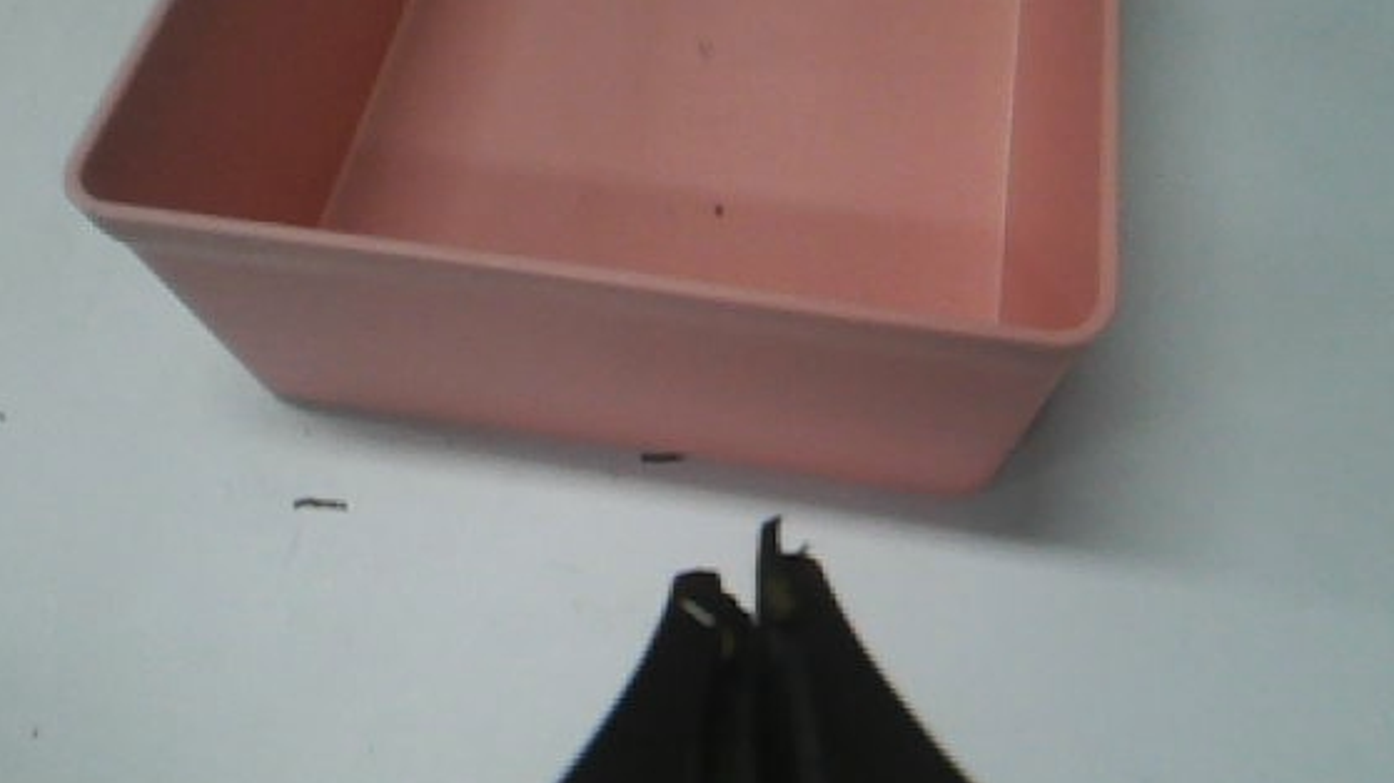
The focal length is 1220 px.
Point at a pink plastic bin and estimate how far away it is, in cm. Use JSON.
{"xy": [687, 81], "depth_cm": 42.9}
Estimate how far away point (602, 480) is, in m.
0.356
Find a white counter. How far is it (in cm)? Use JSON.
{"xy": [1337, 255], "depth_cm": 39.6}
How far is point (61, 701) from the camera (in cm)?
32.4
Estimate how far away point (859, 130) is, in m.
0.419
